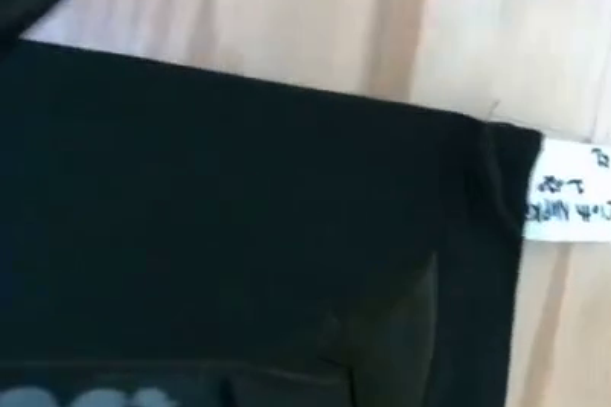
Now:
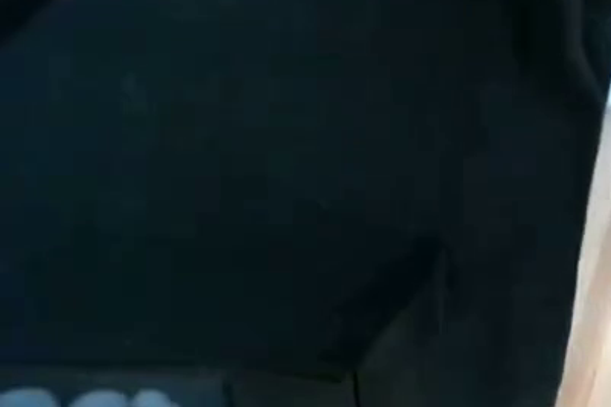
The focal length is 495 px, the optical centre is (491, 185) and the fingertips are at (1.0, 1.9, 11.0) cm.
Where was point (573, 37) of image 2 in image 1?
[498, 198]
